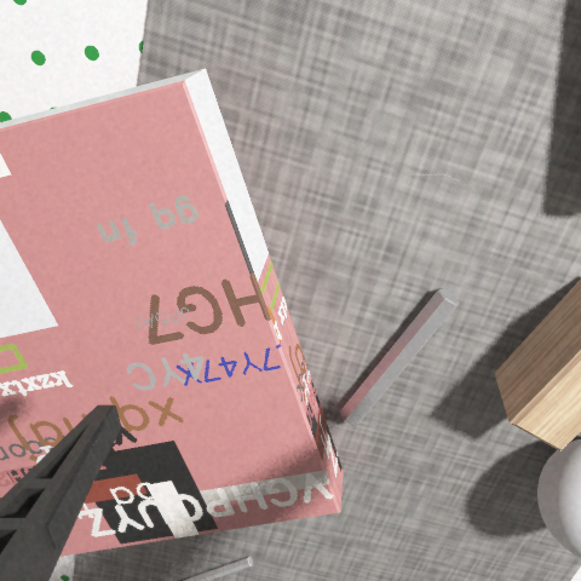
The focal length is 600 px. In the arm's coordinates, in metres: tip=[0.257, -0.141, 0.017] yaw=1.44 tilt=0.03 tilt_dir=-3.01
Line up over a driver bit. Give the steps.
Driver bit: at (400, 356)
Going straight down, the gripper lands at: (369, 262)
Offset right in the image ≈ 0.010 m
Offset up in the image ≈ -0.031 m
Image right, in the arm's axes = (cos(yaw), sin(yaw)) = (cos(1.44), sin(1.44)) = (0.130, 0.991)
Image up, in the arm's axes = (-sin(yaw), cos(yaw)) = (-0.991, 0.130)
Move = offset right · image right + offset up · image up = 0.010 · (0.130, 0.991) + (-0.031) · (-0.991, 0.130) = (0.032, 0.006) m
New position = tip + move = (0.257, -0.141) + (0.032, 0.006) = (0.289, -0.135) m
Distance to move = √(0.032² + 0.006²) = 0.033 m
Lined up to begin with (within 0.02 m)? 0.033 ≥ 0.02, so no
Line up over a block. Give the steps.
Block: at (575, 363)
Going straight down, the gripper lands at: (369, 262)
Offset right in the image ≈ 0.061 m
Offset up in the image ≈ -0.018 m
Image right, in the arm's axes = (cos(yaw), sin(yaw)) = (cos(1.44), sin(1.44)) = (0.130, 0.991)
Image up, in the arm's axes = (-sin(yaw), cos(yaw)) = (-0.991, 0.130)
Move = offset right · image right + offset up · image up = 0.061 · (0.130, 0.991) + (-0.018) · (-0.991, 0.130) = (0.026, 0.058) m
New position = tip + move = (0.257, -0.141) + (0.026, 0.058) = (0.283, -0.083) m
Distance to move = √(0.026² + 0.058²) = 0.064 m
Lined up to begin with (within 0.02 m)? 0.064 ≥ 0.02, so no
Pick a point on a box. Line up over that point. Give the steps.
Box: at (138, 321)
Going straight down, the gripper lands at: (369, 262)
Offset right in the image ≈ -0.069 m
Offset up in the image ≈ -0.009 m
Image right, in the arm's axes = (cos(yaw), sin(yaw)) = (cos(1.44), sin(1.44)) = (0.130, 0.991)
Image up, in the arm's axes = (-sin(yaw), cos(yaw)) = (-0.991, 0.130)
Move = offset right · image right + offset up · image up = -0.069 · (0.130, 0.991) + (-0.009) · (-0.991, 0.130) = (0.000, -0.070) m
New position = tip + move = (0.257, -0.141) + (0.000, -0.070) = (0.257, -0.211) m
Distance to move = √(0.000² + (-0.070)²) = 0.070 m
Lined up to begin with (within 0.02 m)? 0.070 ≥ 0.02, so no
